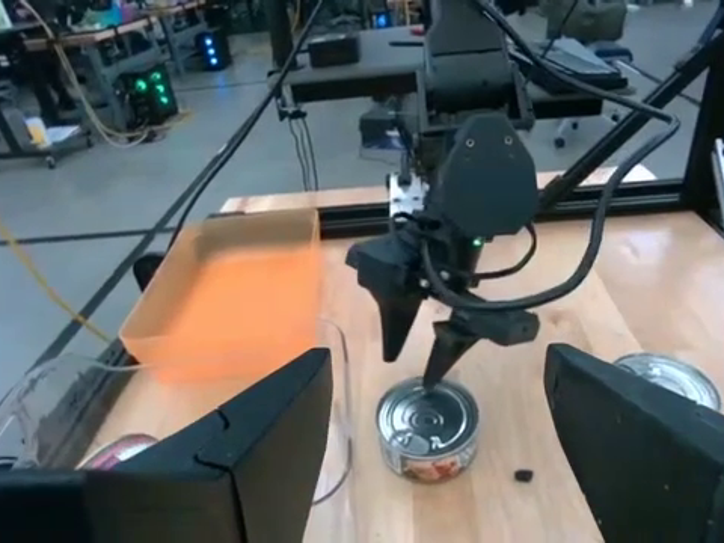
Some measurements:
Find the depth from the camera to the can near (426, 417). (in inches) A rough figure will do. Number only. 16
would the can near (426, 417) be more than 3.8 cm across yes
